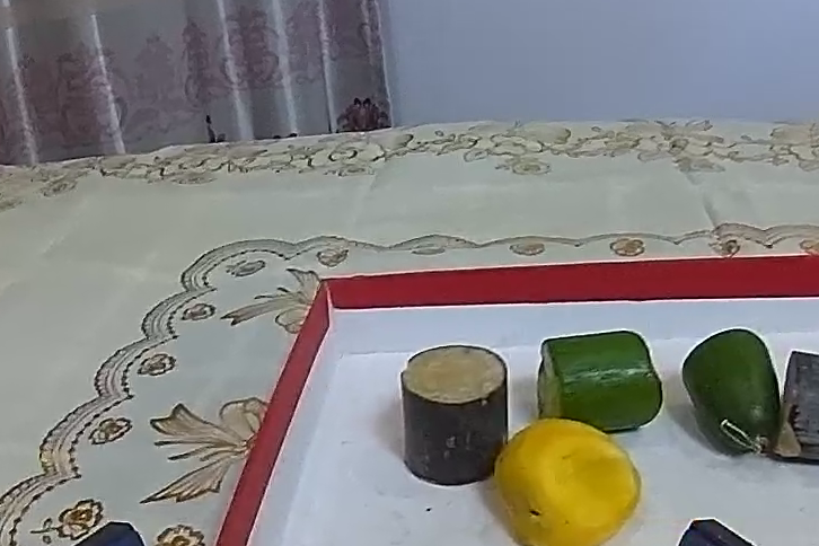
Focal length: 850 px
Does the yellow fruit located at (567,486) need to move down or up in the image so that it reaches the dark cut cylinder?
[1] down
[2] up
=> [2] up
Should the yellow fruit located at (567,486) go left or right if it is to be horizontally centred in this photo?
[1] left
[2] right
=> [1] left
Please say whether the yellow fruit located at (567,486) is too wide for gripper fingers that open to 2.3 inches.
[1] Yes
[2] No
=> [2] No
